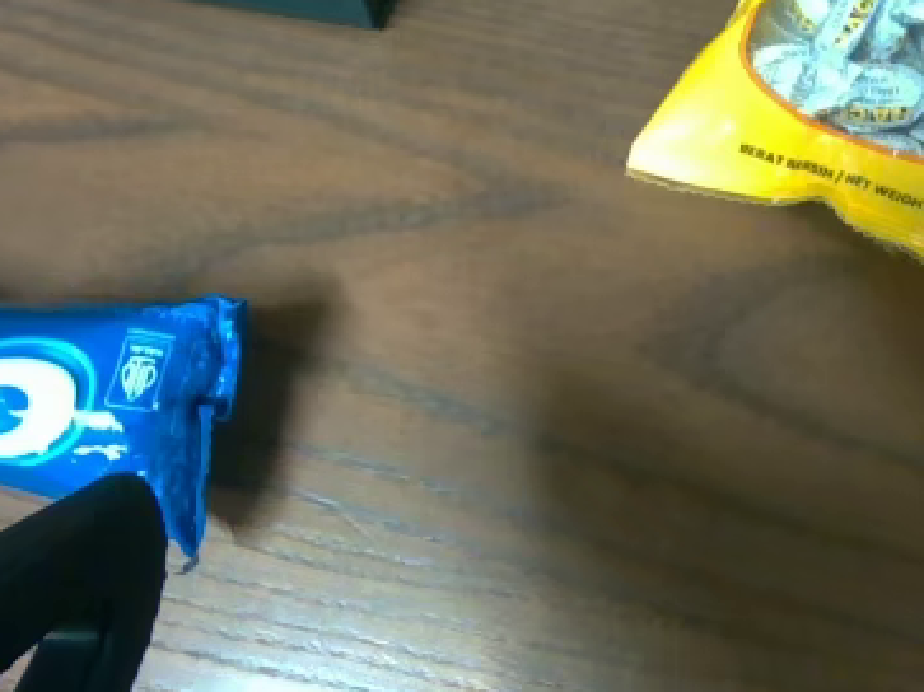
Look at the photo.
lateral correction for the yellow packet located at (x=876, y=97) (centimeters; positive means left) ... -7.7
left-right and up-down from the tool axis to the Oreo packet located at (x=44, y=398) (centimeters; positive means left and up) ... +10.5, -2.9
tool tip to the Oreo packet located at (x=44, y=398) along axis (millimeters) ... 67
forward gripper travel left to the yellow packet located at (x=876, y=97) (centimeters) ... 12.5
